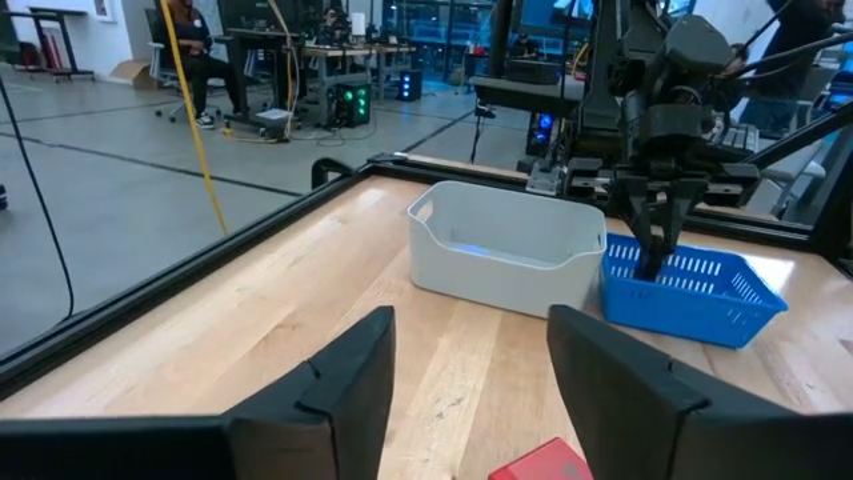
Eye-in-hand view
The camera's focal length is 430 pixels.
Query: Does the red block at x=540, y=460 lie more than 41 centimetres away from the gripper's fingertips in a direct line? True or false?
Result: False.
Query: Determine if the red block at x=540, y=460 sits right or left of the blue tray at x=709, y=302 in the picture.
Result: left
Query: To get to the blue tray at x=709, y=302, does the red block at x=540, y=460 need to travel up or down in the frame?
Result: up
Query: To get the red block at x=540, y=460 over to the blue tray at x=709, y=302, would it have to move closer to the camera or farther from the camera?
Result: farther
